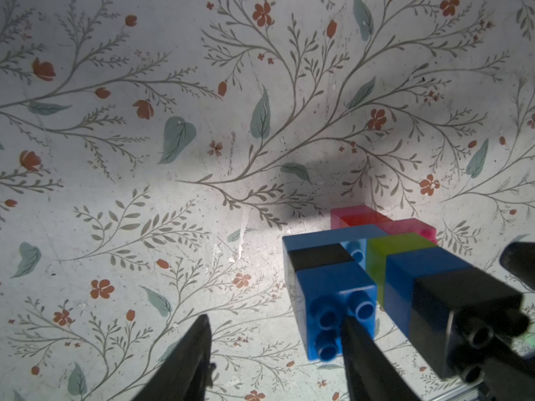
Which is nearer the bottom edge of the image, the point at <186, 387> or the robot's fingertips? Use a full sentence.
The point at <186, 387> is closer to the bottom edge than the robot's fingertips.
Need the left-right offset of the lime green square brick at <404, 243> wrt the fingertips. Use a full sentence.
In the left-right direction, the lime green square brick at <404, 243> is displaced from the claw by 0.066m right.
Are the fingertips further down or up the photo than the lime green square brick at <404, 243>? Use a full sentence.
In the photo, the fingertips appear further down.
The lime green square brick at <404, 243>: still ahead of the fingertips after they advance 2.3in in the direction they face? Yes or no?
no
